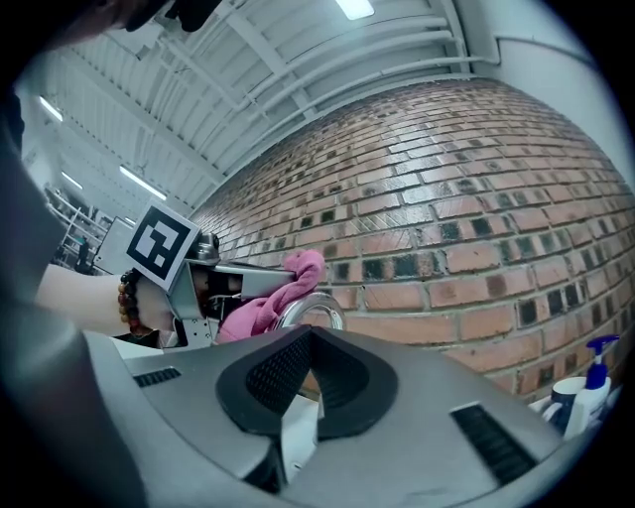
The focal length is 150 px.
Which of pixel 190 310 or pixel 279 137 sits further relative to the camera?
pixel 279 137

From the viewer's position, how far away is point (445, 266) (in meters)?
0.23

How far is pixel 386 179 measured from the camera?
0.39m

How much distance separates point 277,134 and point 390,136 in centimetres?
129.3

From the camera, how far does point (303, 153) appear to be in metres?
0.76

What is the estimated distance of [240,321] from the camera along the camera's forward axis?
0.448 feet

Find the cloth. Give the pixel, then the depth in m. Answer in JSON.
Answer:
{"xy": [265, 303], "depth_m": 0.150}

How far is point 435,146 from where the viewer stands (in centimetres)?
34.3

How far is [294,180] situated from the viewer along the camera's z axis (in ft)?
2.17

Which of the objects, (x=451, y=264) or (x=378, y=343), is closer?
(x=378, y=343)

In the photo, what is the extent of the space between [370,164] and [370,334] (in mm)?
507

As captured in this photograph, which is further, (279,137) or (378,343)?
(279,137)

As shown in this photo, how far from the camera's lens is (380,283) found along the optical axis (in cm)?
29.1

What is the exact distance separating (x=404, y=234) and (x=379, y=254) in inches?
2.86

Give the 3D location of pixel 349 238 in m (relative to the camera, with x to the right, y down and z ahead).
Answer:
(0.090, -0.034, 0.375)

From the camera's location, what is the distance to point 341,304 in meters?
0.32

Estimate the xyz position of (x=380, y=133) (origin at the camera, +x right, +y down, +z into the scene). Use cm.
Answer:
(27.9, -50.0, 50.3)

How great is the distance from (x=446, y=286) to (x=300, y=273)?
0.27 metres
